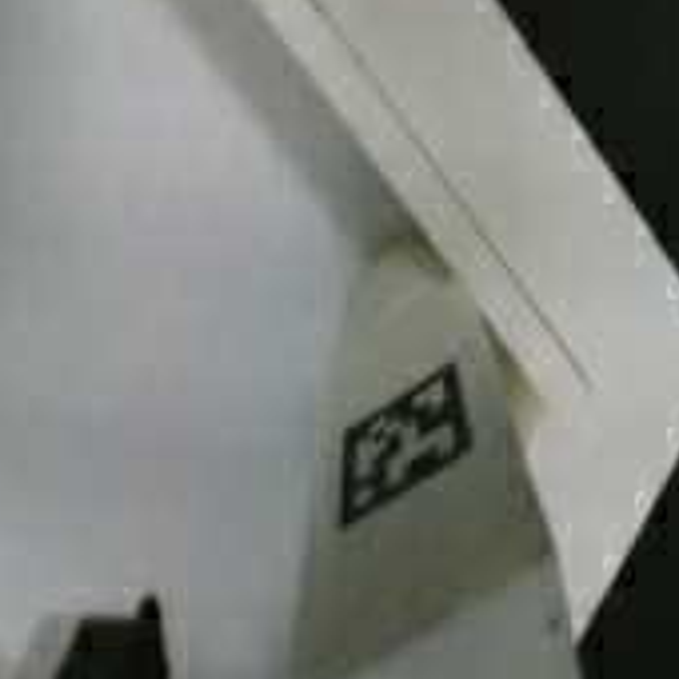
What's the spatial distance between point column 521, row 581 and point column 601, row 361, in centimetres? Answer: 7.1 cm.
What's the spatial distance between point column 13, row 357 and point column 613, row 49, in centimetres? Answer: 14.9 cm.
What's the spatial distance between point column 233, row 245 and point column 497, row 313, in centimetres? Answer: 6.4 cm.
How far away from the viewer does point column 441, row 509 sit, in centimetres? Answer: 7.9 cm.
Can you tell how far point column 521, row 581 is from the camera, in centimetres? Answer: 6.5 cm.
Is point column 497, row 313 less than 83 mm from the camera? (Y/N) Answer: N.
